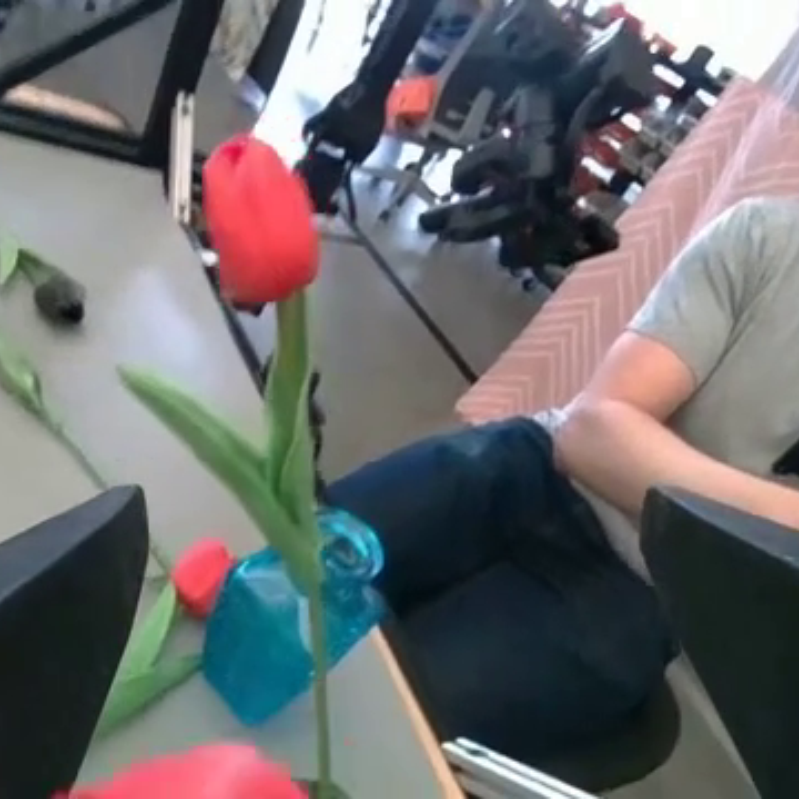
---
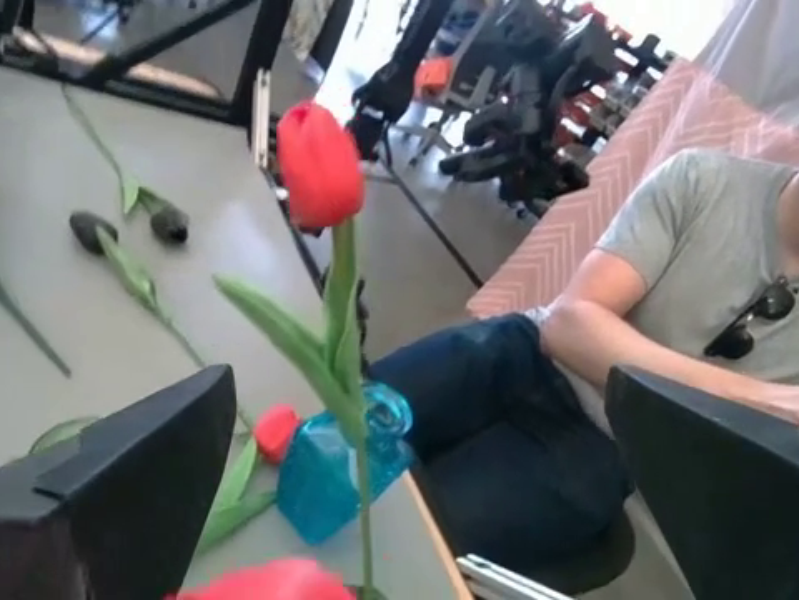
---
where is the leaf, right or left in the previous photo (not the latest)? Left
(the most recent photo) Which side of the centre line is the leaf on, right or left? Left
